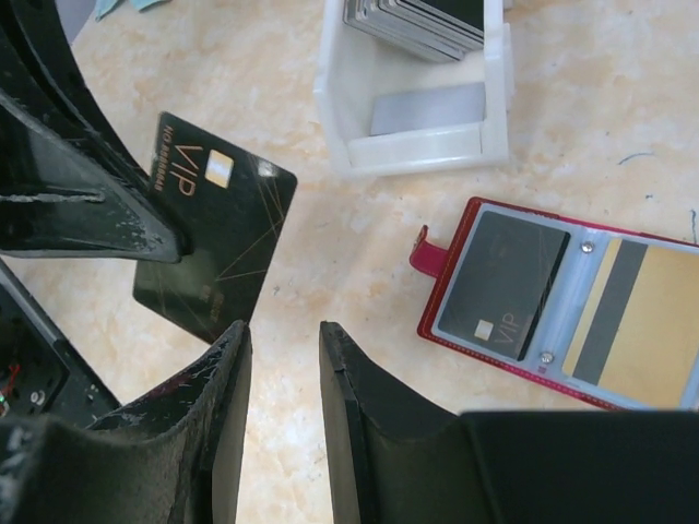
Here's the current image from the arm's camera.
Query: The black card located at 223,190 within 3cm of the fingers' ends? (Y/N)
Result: N
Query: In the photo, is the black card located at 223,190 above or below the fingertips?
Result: above
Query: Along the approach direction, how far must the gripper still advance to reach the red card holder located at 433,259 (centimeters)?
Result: 13.4cm
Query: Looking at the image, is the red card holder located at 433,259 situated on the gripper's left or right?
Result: right
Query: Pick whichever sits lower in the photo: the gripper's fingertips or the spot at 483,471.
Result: the spot at 483,471
